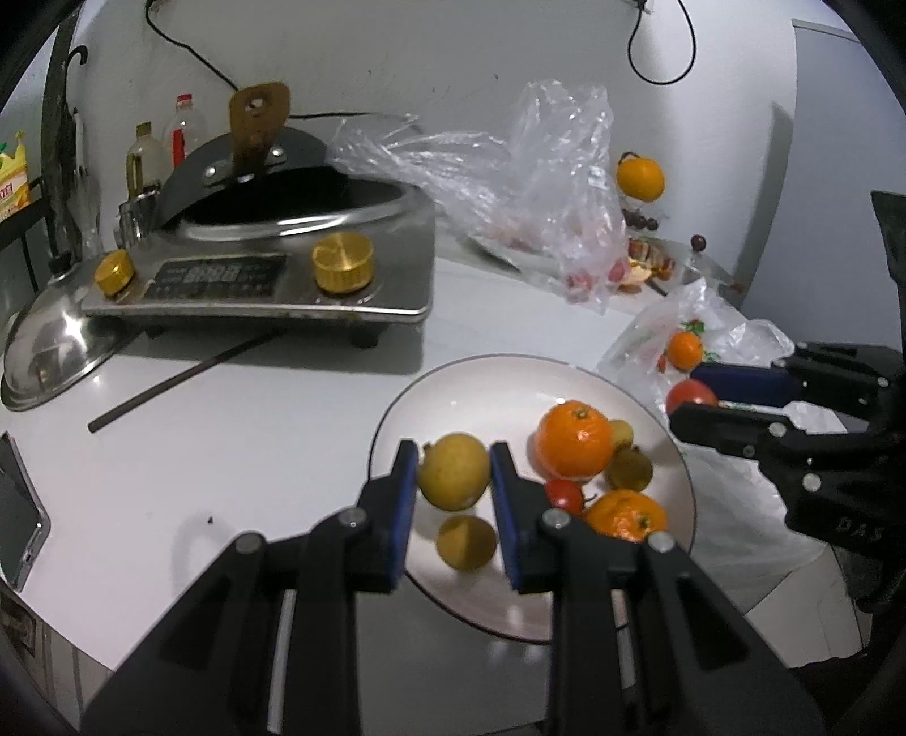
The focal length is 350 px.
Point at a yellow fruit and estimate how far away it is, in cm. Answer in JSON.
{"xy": [454, 474], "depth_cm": 10.4}
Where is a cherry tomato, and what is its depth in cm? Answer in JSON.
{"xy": [564, 494], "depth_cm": 14.7}
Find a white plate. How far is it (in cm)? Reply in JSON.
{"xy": [488, 397], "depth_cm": 21.9}
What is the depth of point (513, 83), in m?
0.475
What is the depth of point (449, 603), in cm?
10.6
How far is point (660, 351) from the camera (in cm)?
26.5
